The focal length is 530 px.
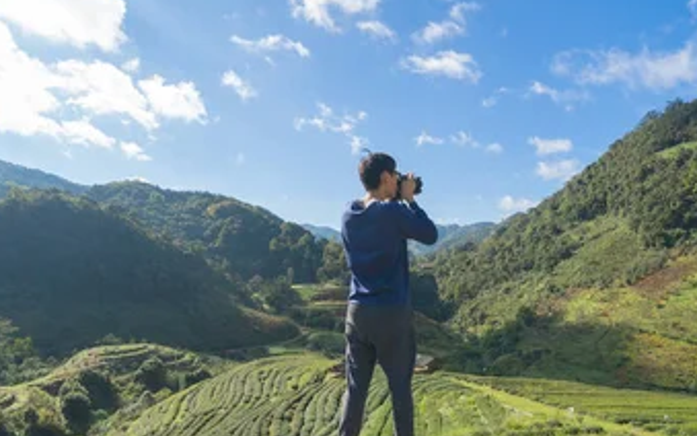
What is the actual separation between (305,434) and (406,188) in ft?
151

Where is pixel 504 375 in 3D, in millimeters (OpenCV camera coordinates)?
(17773, 17896, 57897)

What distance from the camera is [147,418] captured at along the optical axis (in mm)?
57710

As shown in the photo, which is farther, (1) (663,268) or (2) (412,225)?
(1) (663,268)

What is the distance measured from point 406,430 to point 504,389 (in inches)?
1749

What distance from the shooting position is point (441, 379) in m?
49.4

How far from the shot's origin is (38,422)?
54.9 metres

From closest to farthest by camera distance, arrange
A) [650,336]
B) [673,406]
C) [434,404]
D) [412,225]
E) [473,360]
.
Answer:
[412,225]
[673,406]
[434,404]
[650,336]
[473,360]

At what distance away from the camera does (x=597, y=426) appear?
2839 cm

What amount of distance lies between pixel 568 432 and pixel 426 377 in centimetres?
2501

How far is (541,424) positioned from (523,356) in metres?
32.1

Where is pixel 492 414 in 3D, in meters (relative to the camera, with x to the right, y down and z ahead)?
(10.14, 13.80, 35.75)

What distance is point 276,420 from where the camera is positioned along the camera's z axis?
49078 mm

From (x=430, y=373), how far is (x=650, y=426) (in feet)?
99.5

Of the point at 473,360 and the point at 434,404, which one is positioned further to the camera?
the point at 473,360

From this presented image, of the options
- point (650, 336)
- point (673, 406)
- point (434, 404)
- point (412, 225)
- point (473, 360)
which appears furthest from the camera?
point (473, 360)

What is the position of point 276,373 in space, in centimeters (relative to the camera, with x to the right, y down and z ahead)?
(-922, 2065, 6924)

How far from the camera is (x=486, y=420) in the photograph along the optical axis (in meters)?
34.8

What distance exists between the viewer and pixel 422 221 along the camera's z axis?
3167 mm

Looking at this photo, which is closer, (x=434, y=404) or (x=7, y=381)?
(x=434, y=404)

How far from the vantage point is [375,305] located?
3.20m

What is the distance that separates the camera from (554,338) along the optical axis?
205 feet

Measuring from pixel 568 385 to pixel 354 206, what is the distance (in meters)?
48.3
